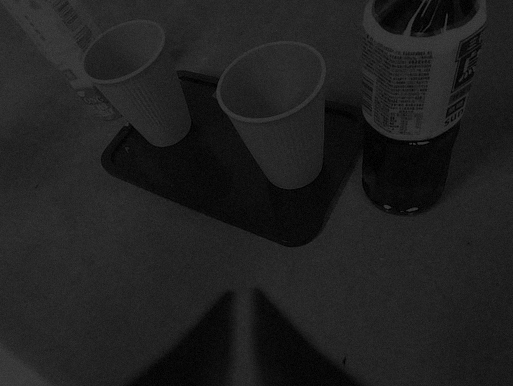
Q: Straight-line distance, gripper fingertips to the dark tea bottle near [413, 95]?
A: Around 15.2 cm, I'd say.
